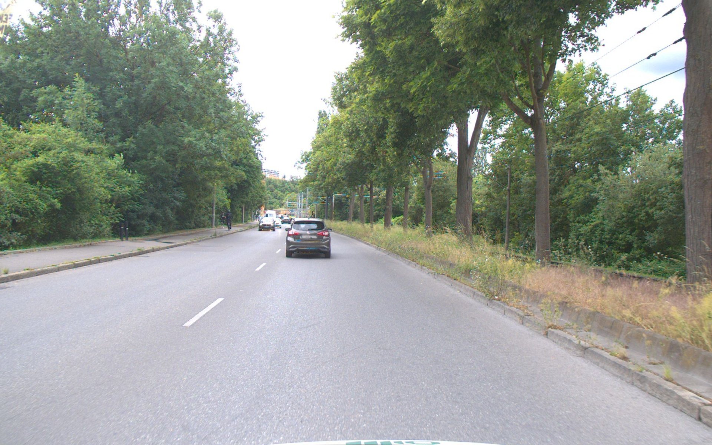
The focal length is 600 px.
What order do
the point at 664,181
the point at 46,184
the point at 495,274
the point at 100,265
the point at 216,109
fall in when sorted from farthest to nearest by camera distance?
the point at 216,109 > the point at 664,181 > the point at 46,184 > the point at 100,265 > the point at 495,274

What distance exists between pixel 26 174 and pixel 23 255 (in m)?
5.09

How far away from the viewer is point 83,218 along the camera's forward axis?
27.8 m

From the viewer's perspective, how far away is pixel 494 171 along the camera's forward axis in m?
57.3

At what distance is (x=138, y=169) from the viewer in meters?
34.4

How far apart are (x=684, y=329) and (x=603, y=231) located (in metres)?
33.4

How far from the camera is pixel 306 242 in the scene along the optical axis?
886 inches

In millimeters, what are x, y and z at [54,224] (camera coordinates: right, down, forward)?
(-13917, 262, 27146)

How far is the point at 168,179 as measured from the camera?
3838cm

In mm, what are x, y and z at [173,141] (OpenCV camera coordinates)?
(-11360, -4437, 36151)

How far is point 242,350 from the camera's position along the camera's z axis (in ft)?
22.4

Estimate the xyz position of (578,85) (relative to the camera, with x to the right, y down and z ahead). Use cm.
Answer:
(1664, -973, 4599)

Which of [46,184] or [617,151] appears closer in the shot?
[46,184]

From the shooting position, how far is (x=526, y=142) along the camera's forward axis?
52193 millimetres

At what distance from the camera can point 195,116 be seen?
40.3 meters

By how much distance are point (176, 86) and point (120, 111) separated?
3493 mm

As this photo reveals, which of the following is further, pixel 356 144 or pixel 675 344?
pixel 356 144

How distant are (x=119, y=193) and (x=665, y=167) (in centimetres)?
2855

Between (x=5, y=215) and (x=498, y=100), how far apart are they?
16437mm

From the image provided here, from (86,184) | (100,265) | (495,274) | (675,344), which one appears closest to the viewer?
(675,344)

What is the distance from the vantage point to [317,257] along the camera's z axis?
23573mm

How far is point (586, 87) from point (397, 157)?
29.1 meters

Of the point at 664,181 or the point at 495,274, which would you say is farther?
the point at 664,181
